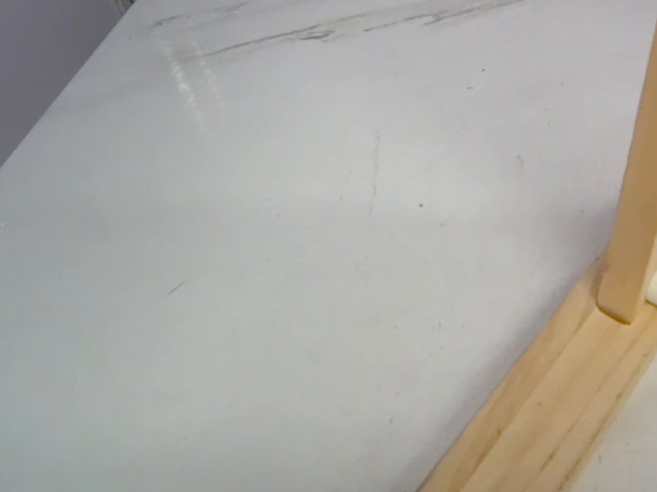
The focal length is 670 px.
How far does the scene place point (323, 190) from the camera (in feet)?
0.896

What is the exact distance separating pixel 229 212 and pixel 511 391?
13.7 cm

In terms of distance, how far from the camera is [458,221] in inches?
9.62

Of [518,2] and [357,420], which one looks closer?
[357,420]

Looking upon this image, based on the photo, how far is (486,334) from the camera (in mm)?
211

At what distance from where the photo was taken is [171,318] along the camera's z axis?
0.818ft

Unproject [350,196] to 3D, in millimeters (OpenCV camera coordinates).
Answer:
(11, -18, 267)

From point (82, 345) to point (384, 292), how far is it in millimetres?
102

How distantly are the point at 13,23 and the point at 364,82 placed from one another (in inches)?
7.51

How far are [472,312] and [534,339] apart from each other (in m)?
0.022

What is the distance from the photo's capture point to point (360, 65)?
0.326 m

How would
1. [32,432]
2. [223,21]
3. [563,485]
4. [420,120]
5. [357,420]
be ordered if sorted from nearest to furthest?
[563,485] → [357,420] → [32,432] → [420,120] → [223,21]

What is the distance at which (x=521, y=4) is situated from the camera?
33.2 centimetres

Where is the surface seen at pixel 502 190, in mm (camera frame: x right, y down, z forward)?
(67, -20, 249)

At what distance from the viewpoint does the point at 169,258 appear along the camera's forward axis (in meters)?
0.269

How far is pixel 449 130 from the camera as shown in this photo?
0.280m

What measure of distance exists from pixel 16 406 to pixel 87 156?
117mm

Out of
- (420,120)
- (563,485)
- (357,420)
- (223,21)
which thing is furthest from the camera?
(223,21)

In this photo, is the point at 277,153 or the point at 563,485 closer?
the point at 563,485

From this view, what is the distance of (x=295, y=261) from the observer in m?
0.252

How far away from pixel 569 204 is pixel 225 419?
5.29 inches

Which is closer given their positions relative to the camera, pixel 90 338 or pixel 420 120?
pixel 90 338

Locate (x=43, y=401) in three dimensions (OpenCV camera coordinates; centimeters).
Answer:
(-8.5, 4.5, 24.0)
